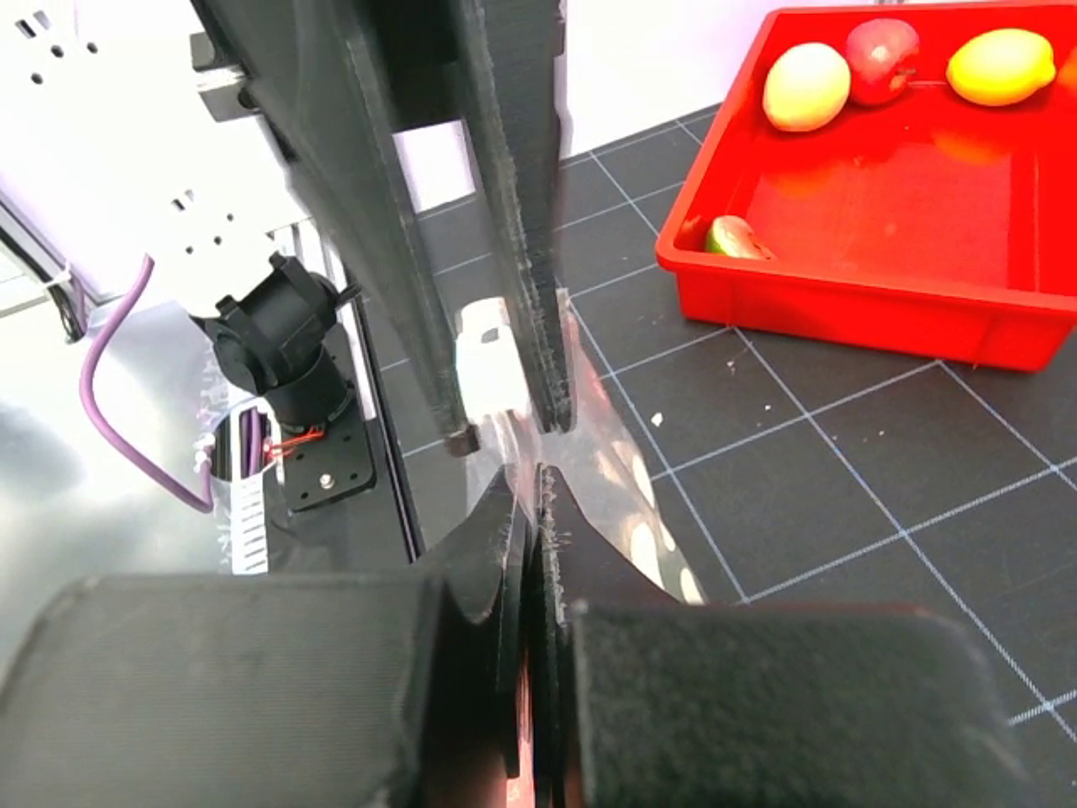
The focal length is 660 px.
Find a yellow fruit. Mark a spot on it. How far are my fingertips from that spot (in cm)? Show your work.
Where the fingertips would meet: pixel (528, 483), depth ≈ 14.9 cm
Yellow fruit: pixel (810, 79), depth ≈ 63.0 cm
Ahead = object depth - fingertip depth = 63.0 - 14.9 = 48.1 cm
Right of the fingertips ≈ 26.2 cm
Down from the fingertips ≈ -33.0 cm
Distance = √(ahead² + right² + down²) = √(48.1² + 26.2² + (-33.0)²) = 63.9 cm
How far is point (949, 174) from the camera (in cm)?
59.8
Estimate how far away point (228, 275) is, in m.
0.425
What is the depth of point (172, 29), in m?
0.373
